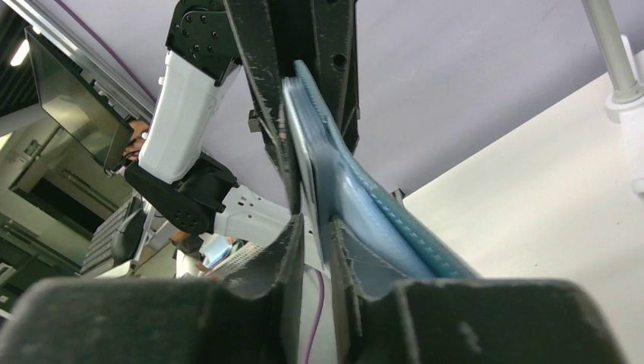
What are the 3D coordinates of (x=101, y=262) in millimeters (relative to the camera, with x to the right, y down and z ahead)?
(-442, 161, 657)

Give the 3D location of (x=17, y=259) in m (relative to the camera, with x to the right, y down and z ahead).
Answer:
(-3.823, 0.966, 4.106)

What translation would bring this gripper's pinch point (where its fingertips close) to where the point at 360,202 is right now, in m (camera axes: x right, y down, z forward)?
(0.016, -0.010, -0.032)

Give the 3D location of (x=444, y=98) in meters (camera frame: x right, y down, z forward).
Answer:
(0.251, -0.170, 0.660)

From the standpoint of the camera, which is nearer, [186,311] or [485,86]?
[186,311]

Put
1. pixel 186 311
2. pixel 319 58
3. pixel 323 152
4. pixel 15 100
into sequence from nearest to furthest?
pixel 186 311 < pixel 323 152 < pixel 319 58 < pixel 15 100

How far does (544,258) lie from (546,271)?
1.9 centimetres

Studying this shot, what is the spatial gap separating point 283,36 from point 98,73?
640mm

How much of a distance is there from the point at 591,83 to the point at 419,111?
299 millimetres

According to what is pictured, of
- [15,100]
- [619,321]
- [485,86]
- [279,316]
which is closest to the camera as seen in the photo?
[279,316]

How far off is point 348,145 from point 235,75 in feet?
0.551

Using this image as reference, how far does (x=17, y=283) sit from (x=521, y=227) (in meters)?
5.546

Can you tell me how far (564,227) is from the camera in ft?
1.428

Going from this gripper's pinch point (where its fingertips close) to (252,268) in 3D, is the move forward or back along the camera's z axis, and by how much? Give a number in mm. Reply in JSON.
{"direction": "back", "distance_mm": 64}

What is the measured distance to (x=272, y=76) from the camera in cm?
17.6

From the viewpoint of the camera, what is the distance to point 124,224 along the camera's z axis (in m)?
0.568

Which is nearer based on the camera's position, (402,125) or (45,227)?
(402,125)

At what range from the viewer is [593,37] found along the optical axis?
588mm

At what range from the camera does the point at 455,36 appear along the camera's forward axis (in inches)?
23.57

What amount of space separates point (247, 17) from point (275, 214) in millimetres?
316

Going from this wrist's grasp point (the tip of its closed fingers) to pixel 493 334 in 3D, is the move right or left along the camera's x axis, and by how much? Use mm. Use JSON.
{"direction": "right", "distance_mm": 18}

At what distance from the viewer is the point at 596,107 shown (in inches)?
21.19

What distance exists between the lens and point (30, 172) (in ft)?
13.669

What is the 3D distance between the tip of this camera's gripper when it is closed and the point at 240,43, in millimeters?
102

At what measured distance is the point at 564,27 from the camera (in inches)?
22.86

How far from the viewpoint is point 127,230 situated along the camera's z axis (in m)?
0.560

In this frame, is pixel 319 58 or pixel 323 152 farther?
pixel 319 58
